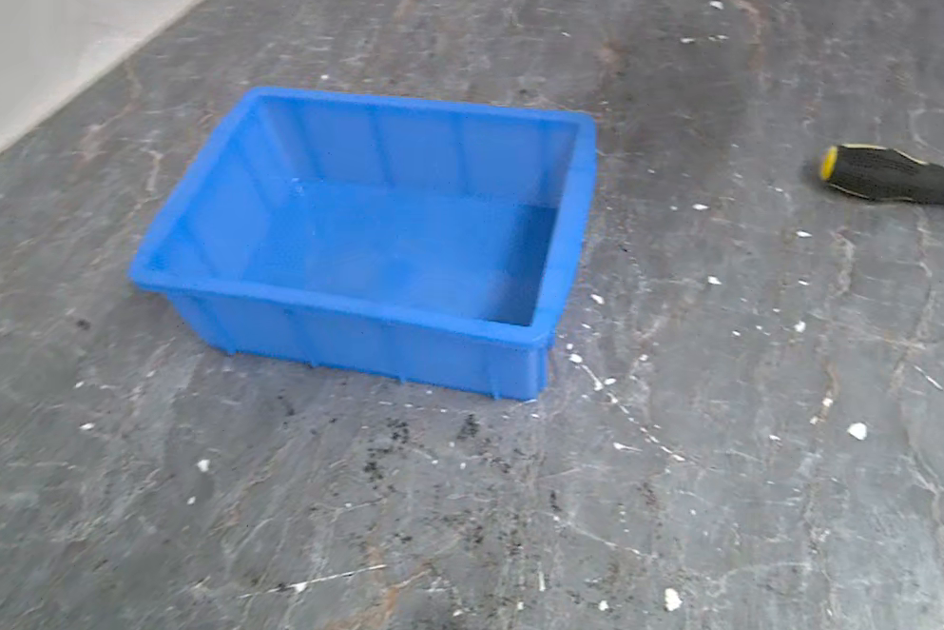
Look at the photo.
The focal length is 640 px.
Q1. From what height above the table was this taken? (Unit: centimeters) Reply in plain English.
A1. The camera is 26.9 cm above the table.

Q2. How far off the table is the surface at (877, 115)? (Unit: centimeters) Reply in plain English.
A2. Measured up from the table, the surface at (877, 115) is at 0.0 cm.

